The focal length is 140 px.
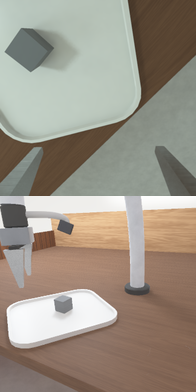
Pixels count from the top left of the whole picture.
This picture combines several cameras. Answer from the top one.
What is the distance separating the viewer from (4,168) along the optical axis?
1.032 ft

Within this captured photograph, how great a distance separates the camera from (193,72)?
88.4cm

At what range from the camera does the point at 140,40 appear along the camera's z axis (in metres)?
0.219

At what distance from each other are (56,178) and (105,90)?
25.0 centimetres

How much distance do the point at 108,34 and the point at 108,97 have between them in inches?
4.04

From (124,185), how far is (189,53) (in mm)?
1392

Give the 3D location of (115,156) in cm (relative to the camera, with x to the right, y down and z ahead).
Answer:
(13.9, 46.7, 114.6)

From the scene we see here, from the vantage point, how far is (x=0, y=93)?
0.239 m

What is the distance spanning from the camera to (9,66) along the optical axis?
0.221m

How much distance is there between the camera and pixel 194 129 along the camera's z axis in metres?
1.074

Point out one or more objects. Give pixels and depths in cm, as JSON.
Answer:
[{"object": "cube", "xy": [29, 49], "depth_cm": 17.8}, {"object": "tray", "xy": [72, 71], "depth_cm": 23.0}]

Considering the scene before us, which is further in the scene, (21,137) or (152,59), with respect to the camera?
(21,137)

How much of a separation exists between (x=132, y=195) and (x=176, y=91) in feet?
3.567

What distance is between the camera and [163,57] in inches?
9.11

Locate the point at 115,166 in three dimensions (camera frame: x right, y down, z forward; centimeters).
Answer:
(14.5, 57.6, 119.6)

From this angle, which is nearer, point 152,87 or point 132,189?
point 152,87

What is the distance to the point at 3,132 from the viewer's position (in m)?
0.276

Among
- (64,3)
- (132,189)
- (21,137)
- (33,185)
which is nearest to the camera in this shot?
(64,3)
